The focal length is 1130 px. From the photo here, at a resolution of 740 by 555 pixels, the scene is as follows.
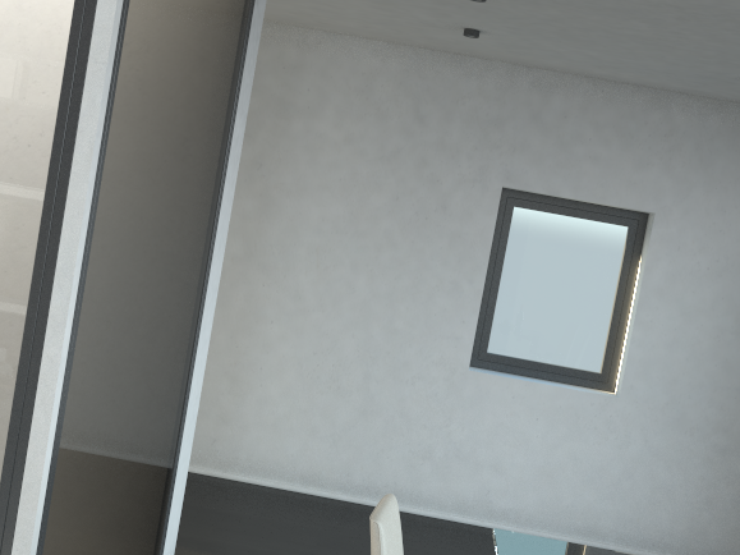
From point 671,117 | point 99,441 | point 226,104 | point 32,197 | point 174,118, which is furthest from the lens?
point 671,117

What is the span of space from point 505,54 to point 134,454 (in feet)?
10.9

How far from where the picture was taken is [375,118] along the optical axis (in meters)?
6.65

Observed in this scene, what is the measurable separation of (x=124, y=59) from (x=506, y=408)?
4.10 metres

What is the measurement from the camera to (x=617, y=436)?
6.64 metres

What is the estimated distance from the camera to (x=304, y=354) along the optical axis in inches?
265

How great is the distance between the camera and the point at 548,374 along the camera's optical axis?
22.5ft

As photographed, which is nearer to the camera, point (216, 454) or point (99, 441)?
point (99, 441)

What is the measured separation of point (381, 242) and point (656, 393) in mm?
1842

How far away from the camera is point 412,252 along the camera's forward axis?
6.67 metres

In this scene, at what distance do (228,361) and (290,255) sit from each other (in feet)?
2.42

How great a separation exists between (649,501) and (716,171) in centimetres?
197

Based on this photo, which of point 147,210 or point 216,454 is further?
point 216,454

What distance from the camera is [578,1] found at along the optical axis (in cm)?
461

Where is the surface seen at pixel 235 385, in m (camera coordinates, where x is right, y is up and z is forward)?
(-0.80, -0.65, 6.77)

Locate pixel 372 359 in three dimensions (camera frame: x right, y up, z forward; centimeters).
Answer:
(2, -49, 671)

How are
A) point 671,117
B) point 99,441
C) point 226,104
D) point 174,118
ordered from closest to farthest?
1. point 99,441
2. point 174,118
3. point 226,104
4. point 671,117

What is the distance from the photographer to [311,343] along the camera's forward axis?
6730 mm

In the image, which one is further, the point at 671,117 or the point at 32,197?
the point at 671,117

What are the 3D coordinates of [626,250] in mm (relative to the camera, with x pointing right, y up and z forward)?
(1544, 164, 6786)

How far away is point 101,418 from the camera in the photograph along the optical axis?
3508mm

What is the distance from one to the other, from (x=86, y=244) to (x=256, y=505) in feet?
11.6

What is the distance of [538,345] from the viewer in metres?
6.86
